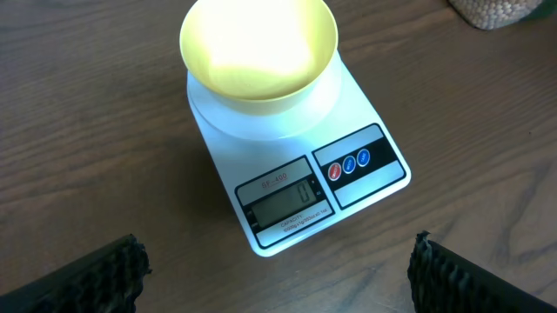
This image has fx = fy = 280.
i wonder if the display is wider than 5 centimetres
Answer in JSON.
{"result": false}
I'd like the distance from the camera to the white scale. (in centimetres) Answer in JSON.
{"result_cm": 24.3}
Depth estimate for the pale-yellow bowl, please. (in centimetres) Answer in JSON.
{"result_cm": 25.6}
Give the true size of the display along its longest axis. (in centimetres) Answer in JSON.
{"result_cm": 5.2}
